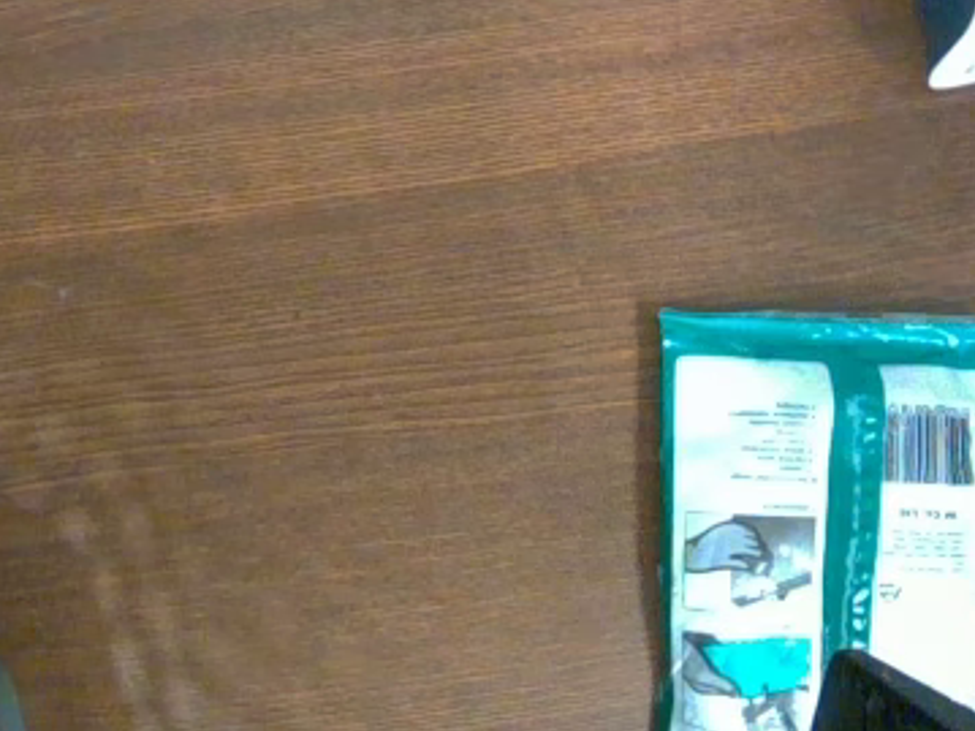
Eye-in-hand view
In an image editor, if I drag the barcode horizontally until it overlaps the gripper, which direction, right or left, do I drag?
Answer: Left.
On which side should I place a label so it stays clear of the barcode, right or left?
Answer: Left.
